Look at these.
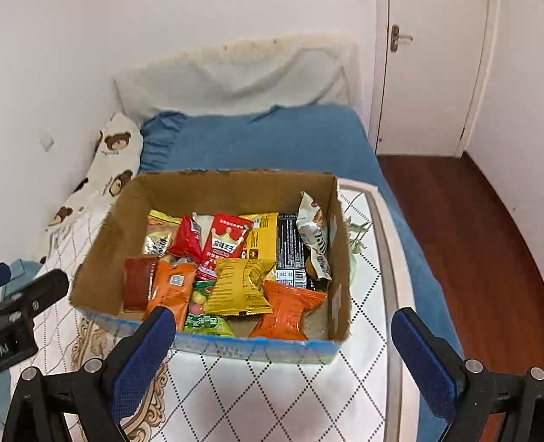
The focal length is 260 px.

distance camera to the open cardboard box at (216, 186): 41.6 cm
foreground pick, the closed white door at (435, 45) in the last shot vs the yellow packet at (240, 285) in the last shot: the yellow packet
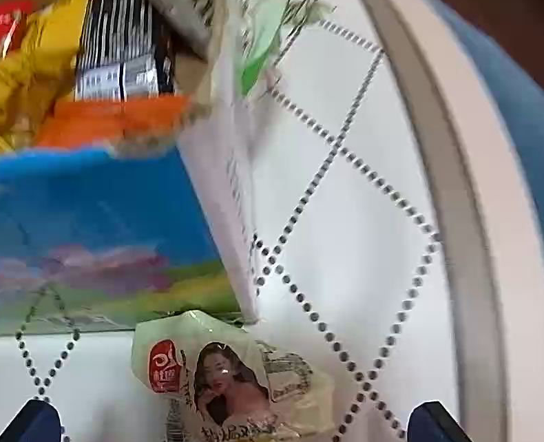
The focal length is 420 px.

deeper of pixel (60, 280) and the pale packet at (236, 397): the pale packet at (236, 397)
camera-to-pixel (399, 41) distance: 21.2 cm
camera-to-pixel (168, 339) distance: 14.2 cm
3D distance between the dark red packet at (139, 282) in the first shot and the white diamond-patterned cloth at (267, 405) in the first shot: 25.2 cm
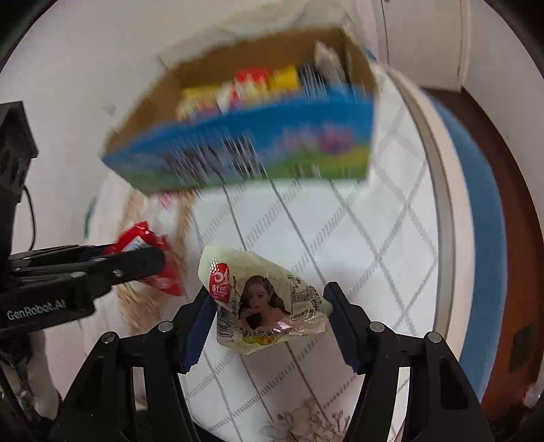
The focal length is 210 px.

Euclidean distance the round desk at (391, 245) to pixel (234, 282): 13.8 cm
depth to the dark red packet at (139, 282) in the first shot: 35.7 cm
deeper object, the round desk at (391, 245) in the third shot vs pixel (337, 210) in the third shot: pixel (337, 210) in the third shot
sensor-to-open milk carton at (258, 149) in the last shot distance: 17.3 cm
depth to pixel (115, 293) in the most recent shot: 26.9 cm
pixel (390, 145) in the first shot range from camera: 181.6 cm
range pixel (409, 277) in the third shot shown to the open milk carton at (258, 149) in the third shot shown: 17.1 cm
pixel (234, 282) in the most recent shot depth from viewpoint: 9.8 cm
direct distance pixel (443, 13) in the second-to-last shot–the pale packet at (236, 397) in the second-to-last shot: 26.0 cm
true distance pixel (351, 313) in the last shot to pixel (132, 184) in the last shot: 30.6 cm
